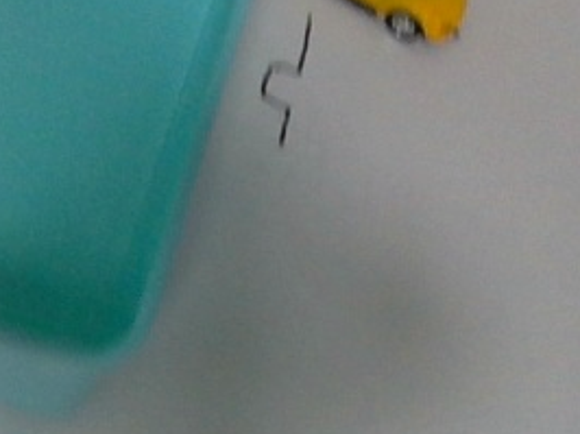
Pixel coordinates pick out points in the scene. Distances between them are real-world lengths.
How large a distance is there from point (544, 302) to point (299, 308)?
0.351 ft

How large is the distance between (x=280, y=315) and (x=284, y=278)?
0.015 metres

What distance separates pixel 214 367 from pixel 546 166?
0.184 m

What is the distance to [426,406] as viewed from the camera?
13.14 inches

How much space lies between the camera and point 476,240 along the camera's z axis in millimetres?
375

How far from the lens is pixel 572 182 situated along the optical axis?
403 millimetres

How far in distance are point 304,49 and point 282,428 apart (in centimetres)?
16.6

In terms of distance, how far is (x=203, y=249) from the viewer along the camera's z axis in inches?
13.10

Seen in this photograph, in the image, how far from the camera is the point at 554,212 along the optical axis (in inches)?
15.47

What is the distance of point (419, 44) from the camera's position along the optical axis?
40.9cm

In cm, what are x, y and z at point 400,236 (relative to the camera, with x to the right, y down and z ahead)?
(4.5, 0.7, 36.4)

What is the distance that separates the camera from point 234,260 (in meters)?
0.335

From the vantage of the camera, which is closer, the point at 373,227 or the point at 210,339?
the point at 210,339

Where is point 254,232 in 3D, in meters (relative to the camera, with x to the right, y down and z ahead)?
(-0.014, 0.005, 0.343)

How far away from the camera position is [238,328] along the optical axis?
0.323 metres

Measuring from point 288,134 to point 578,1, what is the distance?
0.191m

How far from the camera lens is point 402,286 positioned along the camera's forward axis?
0.354 meters

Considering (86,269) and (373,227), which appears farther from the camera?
(373,227)

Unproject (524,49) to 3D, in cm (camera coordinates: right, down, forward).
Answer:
(11.5, -8.3, 42.7)

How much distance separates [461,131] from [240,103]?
0.335 feet
